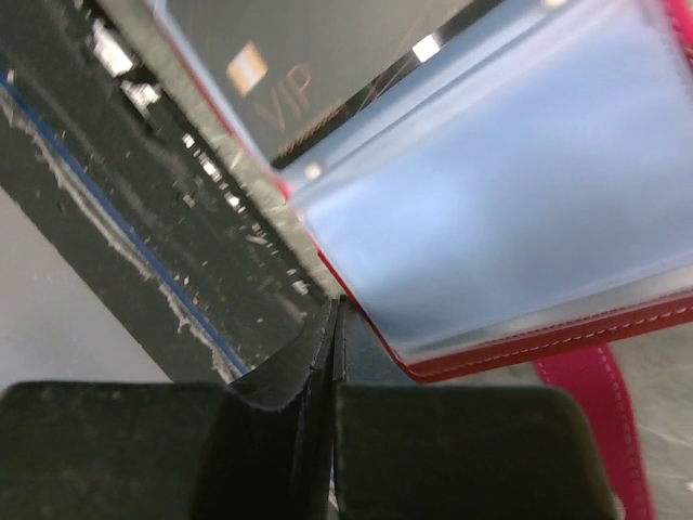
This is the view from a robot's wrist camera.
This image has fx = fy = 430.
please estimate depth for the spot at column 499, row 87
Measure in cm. It's 9.0 cm away.
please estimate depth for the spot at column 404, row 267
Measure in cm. It's 12.2 cm away.
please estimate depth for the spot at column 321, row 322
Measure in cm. It's 12.1 cm away.
